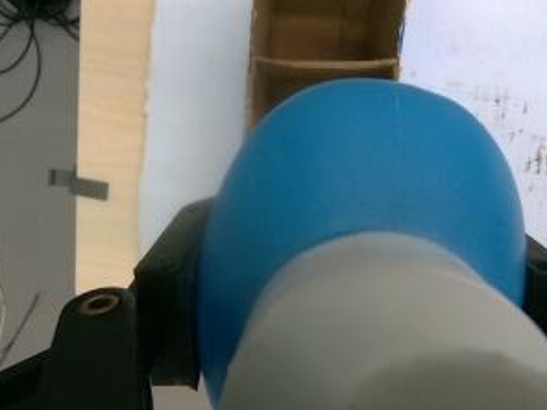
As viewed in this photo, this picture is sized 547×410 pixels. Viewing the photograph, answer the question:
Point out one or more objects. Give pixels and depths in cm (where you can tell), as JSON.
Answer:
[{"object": "box", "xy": [328, 34], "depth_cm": 41.2}, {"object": "bottle", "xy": [364, 180]}]

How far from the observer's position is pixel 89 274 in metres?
0.505

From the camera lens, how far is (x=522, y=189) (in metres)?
0.427

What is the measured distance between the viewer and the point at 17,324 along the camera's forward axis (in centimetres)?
127.8

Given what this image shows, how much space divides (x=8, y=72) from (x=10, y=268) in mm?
576

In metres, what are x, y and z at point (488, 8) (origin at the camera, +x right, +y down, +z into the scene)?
(0.222, -0.203, 0.397)

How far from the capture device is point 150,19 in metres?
0.442

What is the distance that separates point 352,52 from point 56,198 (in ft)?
3.554

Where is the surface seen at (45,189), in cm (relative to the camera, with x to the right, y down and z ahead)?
(-66.9, -4.7, 120.9)

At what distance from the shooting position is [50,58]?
1135 mm

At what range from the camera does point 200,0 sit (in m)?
0.427

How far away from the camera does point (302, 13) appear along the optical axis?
41.0 centimetres

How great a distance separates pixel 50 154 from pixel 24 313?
0.501 metres

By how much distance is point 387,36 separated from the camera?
0.298 meters

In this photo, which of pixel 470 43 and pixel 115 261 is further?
pixel 115 261

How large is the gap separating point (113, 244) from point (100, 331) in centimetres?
45.6

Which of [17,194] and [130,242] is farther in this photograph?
[17,194]

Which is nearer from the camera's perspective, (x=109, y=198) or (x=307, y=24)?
(x=307, y=24)
